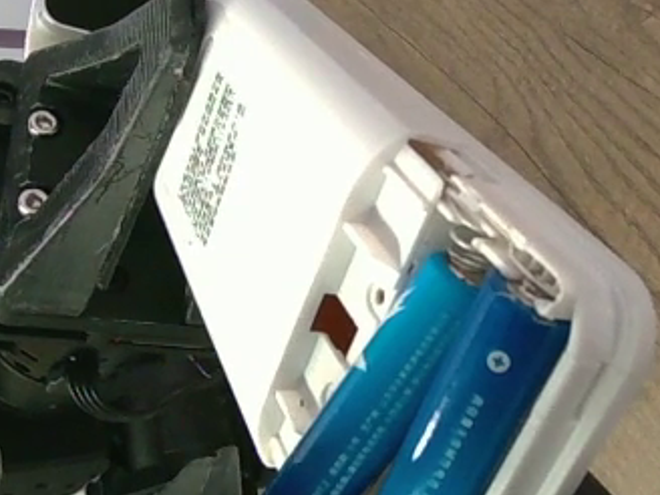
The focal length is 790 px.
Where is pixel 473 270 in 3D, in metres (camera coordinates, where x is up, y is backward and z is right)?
(-0.003, -0.086, 0.016)

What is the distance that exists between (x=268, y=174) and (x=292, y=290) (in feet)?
0.065

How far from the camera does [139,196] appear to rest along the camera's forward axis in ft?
0.544

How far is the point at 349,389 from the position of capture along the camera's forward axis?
3.49 inches

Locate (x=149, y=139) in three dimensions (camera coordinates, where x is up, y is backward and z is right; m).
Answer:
(0.021, -0.157, -0.035)

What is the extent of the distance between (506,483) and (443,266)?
0.078 ft

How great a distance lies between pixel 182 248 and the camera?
0.145m

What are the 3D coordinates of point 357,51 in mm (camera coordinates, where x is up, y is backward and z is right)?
(31, -124, 4)

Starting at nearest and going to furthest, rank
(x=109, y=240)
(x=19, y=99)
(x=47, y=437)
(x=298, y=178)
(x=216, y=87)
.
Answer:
(x=298, y=178), (x=216, y=87), (x=109, y=240), (x=19, y=99), (x=47, y=437)

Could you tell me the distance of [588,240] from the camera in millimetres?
81

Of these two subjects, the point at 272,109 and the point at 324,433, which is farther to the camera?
the point at 272,109

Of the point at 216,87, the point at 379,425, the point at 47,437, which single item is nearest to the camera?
the point at 379,425

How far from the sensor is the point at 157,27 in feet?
0.496

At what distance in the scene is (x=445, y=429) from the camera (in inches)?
3.08

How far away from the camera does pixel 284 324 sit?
0.108 meters

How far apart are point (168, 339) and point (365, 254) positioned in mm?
119

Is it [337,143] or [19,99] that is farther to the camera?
[19,99]

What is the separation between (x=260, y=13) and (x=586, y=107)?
0.257m

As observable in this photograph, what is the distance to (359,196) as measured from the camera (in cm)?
9.7

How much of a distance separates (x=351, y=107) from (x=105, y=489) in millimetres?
341

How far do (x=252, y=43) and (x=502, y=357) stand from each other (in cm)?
7.6

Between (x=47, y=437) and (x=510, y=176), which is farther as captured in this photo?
(x=47, y=437)

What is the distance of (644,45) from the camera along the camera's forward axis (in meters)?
0.328
